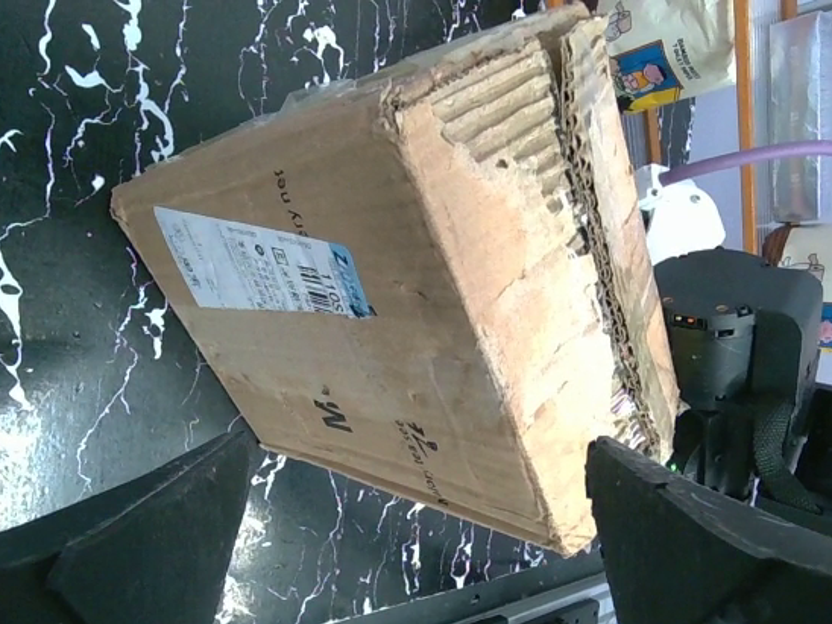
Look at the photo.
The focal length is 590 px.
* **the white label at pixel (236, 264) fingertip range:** 13.1 centimeters.
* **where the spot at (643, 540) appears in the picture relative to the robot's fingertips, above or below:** Below.
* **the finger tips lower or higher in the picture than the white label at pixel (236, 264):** Lower.
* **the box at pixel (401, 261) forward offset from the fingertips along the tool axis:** 5.1 centimeters.
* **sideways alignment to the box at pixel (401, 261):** 0.4 centimeters left.
